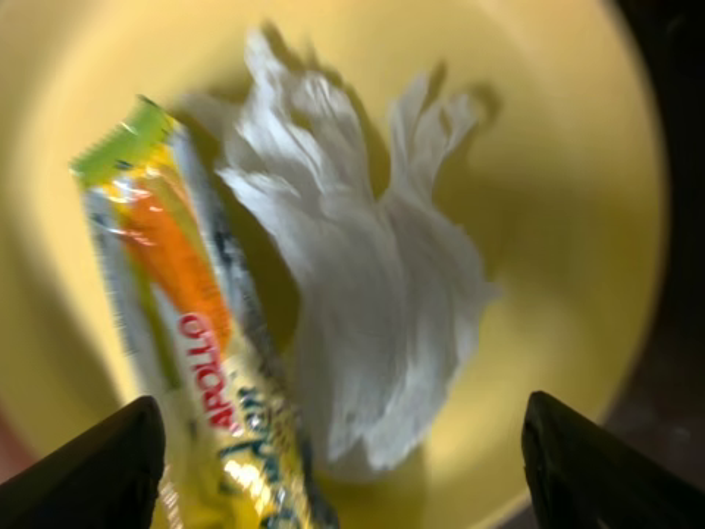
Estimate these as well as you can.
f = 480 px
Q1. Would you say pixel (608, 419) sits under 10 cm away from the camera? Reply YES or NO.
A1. NO

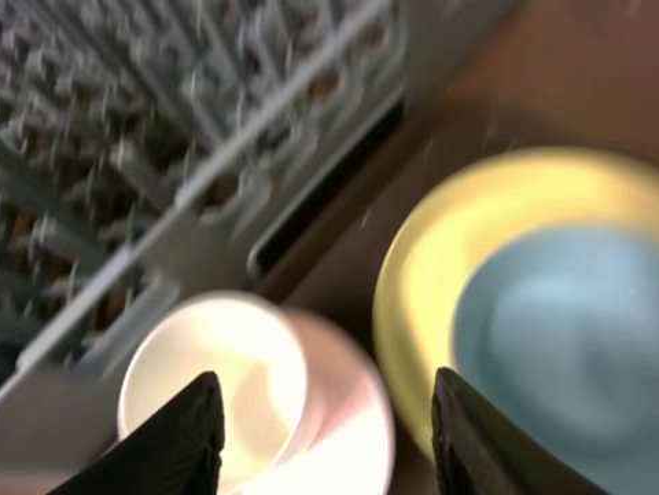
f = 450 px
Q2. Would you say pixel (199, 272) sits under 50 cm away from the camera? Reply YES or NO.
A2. YES

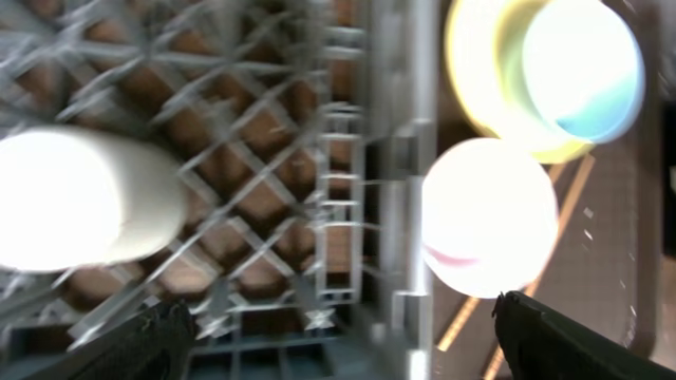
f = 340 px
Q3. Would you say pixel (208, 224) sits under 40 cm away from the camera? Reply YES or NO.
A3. YES

